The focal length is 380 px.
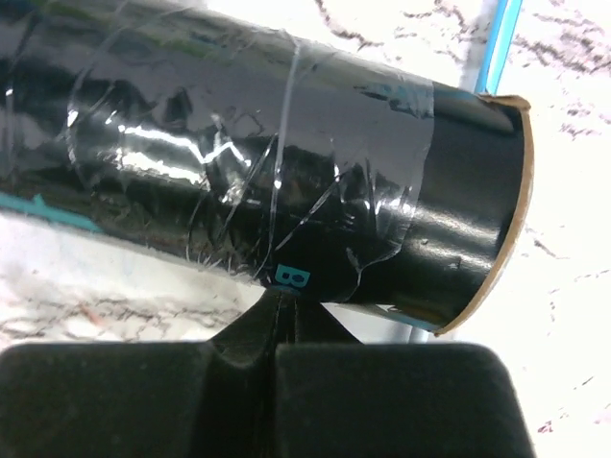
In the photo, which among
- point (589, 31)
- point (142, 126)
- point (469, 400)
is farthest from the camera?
point (589, 31)

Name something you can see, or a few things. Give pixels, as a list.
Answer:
- dark clear tube [238, 161]

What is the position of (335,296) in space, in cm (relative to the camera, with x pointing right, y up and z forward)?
(0.8, -1.7, 9.8)

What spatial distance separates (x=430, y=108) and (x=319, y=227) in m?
0.037

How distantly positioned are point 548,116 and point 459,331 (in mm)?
91

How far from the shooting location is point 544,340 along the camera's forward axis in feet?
0.527

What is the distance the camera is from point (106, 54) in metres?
0.079

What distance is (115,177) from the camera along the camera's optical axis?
0.083 m

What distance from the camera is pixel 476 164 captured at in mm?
83

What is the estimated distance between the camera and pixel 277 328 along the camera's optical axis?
9.0 cm

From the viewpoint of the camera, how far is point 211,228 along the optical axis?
88 mm

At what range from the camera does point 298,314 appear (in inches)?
3.92

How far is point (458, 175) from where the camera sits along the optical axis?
0.083 meters

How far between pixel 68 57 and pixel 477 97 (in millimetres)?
93

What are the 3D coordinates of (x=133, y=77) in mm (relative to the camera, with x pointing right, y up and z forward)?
(-36, 32, 79)

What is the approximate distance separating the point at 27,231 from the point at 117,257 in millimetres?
39

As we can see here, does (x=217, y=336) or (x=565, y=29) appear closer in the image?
(x=217, y=336)

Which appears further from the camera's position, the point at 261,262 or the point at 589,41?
the point at 589,41
